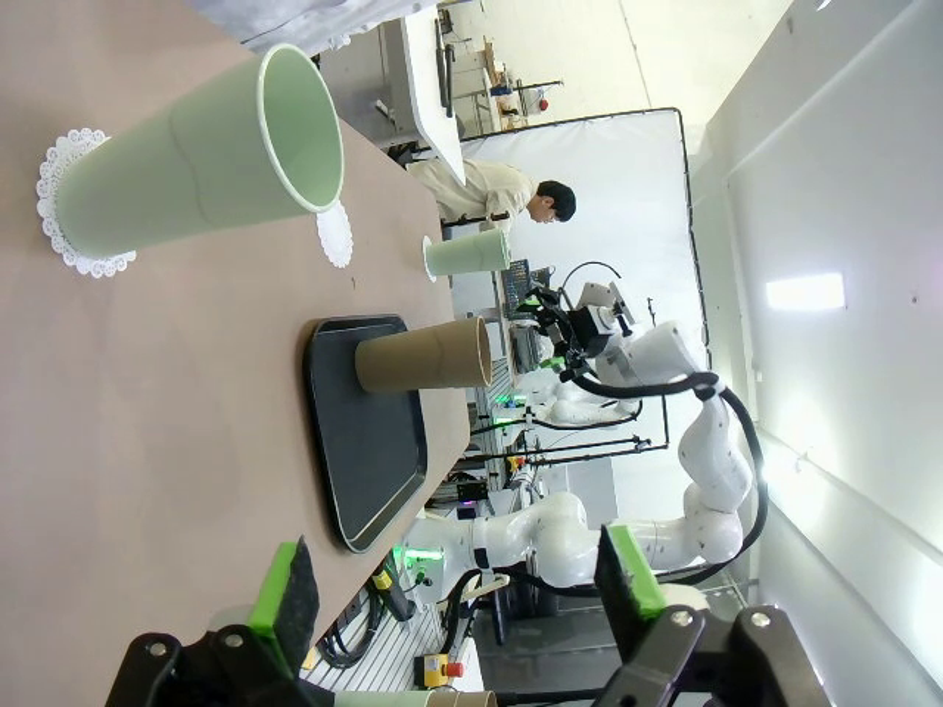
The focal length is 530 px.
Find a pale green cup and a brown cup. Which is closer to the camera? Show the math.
Pale green cup: pixel (243, 150), depth ≈ 19.8 cm
Brown cup: pixel (447, 354), depth ≈ 60.2 cm
Depths: 19.8 < 60.2
Closer: pale green cup
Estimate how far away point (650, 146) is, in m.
3.341
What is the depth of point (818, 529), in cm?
271.4
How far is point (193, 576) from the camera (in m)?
0.316
